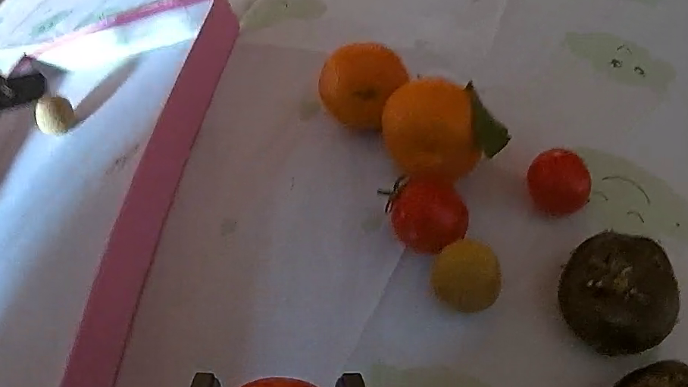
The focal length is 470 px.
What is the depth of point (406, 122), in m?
0.160
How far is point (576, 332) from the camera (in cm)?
12.9
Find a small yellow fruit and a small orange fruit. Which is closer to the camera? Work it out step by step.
Small yellow fruit: pixel (465, 278), depth: about 14.0 cm
Small orange fruit: pixel (364, 73), depth: about 17.5 cm
Comparison: 14.0 < 17.5
Closer to the camera: small yellow fruit
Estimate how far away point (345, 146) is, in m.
0.200
